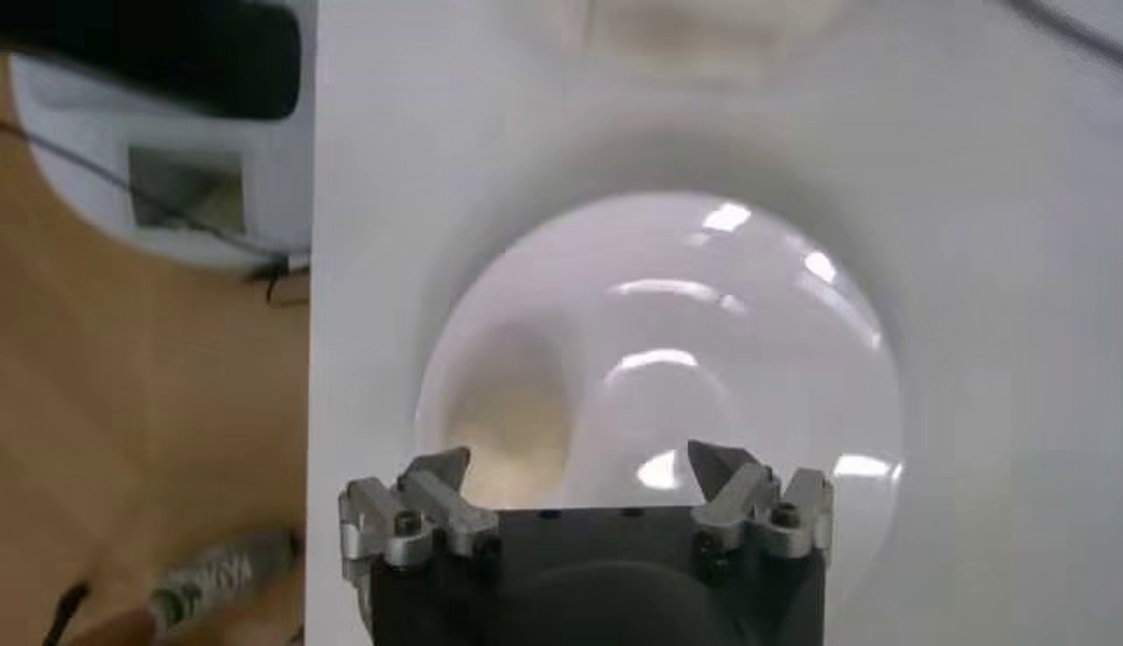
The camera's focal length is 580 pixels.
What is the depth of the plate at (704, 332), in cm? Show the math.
True span ≈ 29.6 cm
Edges: (447, 325), (899, 400)
Span in the image = √((899 - 447)² + (400 - 325)²) = 458 px
Depth = focal length × true span / span in the image = 580 × 29.6 / 458 = 37.5 cm
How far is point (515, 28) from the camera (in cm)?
37.6
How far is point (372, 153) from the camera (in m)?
0.378
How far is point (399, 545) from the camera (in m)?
0.145
